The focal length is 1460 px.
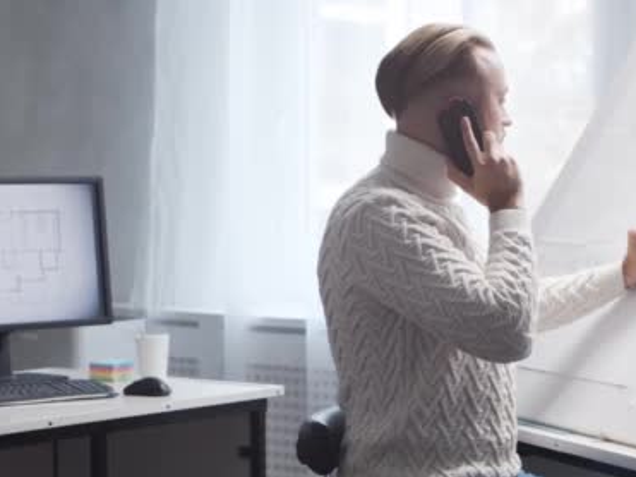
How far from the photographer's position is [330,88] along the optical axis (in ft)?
12.1

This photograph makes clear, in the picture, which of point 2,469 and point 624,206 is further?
point 2,469

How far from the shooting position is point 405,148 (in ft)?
6.74

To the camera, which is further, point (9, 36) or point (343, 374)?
point (9, 36)

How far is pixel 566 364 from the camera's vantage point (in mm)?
2256

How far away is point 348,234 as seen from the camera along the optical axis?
198cm

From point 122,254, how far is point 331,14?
1028 mm

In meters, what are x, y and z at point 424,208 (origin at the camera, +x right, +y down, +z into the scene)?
(0.15, -0.04, 1.99)

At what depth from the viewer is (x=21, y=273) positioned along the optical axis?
297 cm

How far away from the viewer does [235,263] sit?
386 cm

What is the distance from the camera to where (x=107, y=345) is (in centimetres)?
356

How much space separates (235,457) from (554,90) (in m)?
1.11

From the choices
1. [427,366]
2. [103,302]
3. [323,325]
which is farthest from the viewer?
[323,325]

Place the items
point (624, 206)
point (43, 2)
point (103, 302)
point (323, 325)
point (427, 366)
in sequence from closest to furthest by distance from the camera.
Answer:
point (427, 366) < point (624, 206) < point (103, 302) < point (323, 325) < point (43, 2)

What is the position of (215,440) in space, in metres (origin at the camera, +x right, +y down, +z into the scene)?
(-0.22, 0.44, 3.14)

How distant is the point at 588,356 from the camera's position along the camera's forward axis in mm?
2225

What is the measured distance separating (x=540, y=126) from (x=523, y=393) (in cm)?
120

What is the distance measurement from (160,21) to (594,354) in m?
2.14

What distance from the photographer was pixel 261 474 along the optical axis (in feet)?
9.84

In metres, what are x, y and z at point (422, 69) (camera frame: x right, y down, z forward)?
(0.15, -0.23, 2.03)

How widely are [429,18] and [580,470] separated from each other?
4.53 ft

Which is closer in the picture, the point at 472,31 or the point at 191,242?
the point at 472,31

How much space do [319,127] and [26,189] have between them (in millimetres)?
968
